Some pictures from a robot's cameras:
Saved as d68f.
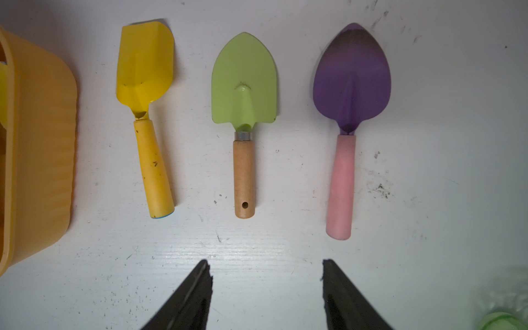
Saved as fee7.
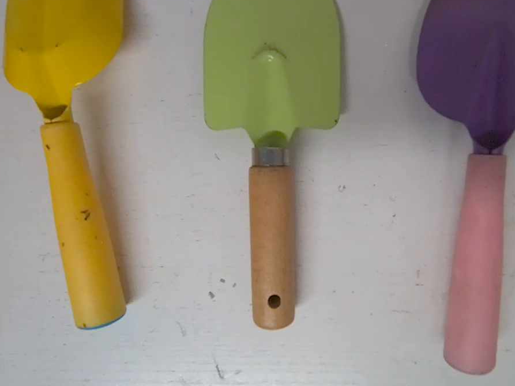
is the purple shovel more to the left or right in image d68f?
right
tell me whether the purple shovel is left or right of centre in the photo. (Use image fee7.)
right
